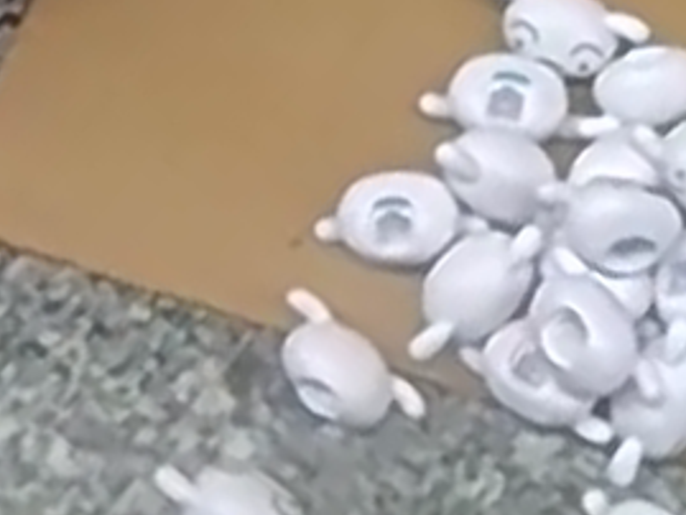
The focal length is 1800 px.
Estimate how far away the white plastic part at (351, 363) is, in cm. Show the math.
Opposite edges: (288, 292), (416, 419)
True size ≈ 3.6 cm
Size in pixels = √((416 - 288)² + (419 - 292)²) = 180 px
Depth = focal length · true size / size in pixels = 1800 · 3.6 / 180 = 36.0 cm
